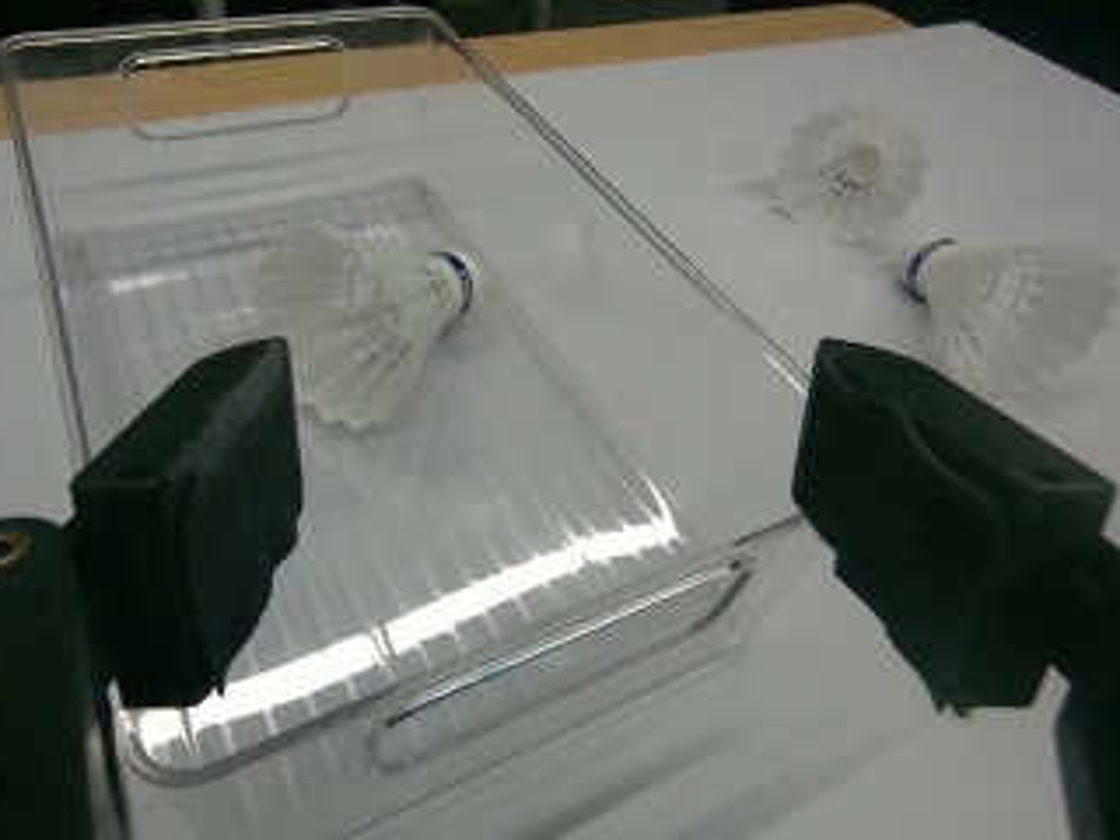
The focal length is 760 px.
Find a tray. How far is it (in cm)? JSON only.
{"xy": [551, 547], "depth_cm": 23.3}
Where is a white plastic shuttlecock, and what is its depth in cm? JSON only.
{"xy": [1020, 302], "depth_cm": 30.3}
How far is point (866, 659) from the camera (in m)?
0.220
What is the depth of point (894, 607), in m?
0.086
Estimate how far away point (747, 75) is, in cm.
50.4
